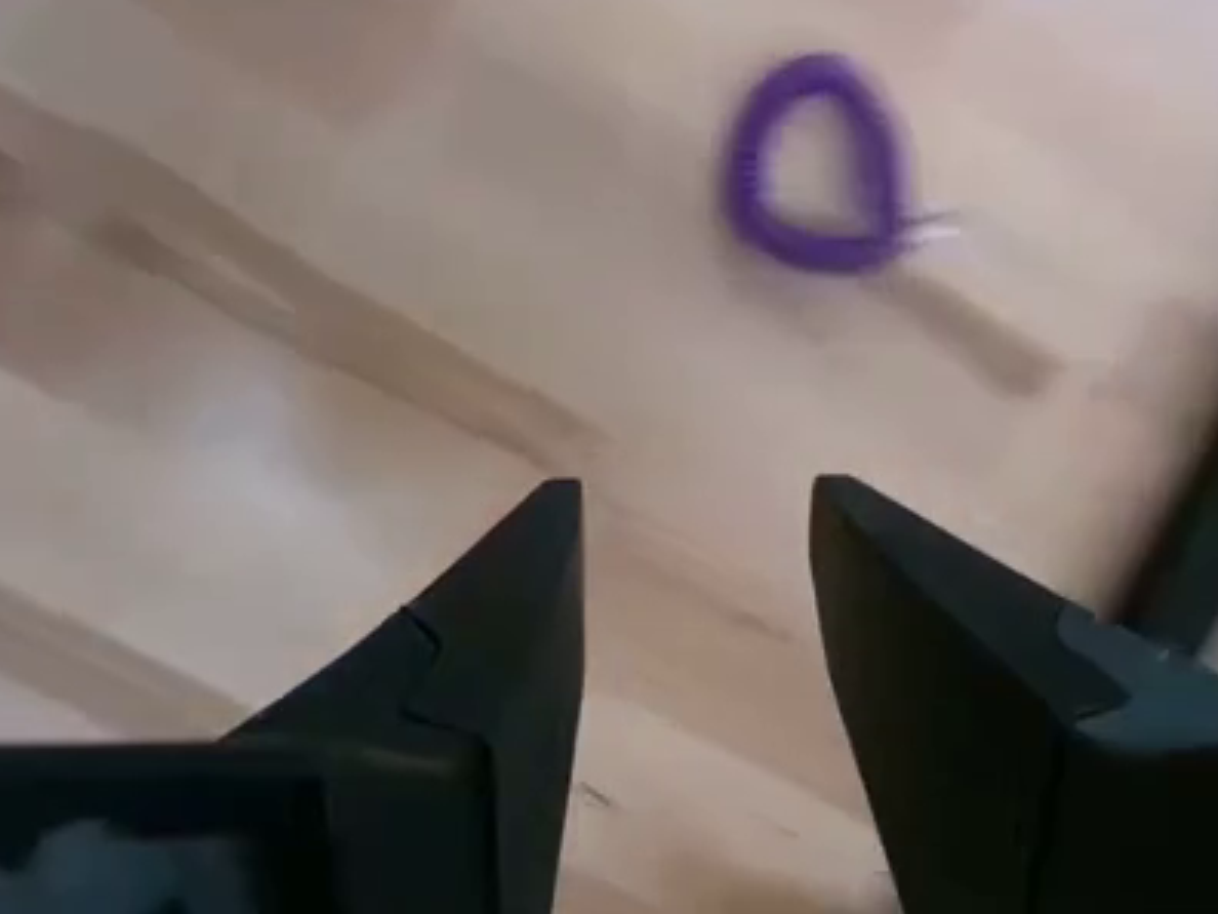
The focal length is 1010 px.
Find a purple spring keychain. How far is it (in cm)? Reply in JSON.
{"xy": [828, 253], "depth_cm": 25.0}
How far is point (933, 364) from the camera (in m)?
0.262
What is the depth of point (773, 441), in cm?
25.7
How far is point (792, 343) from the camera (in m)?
0.256
